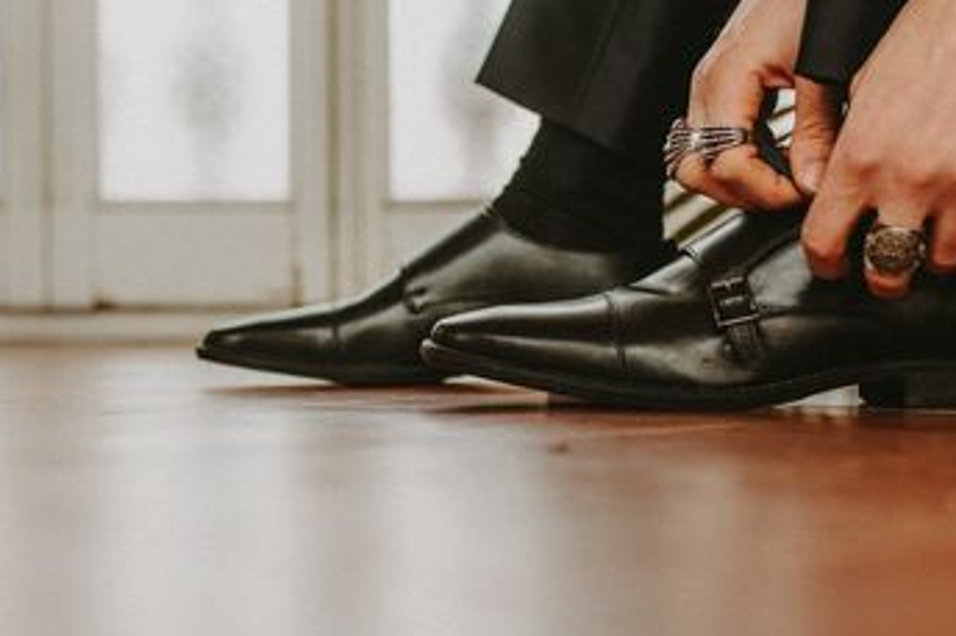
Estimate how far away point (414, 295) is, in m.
1.084
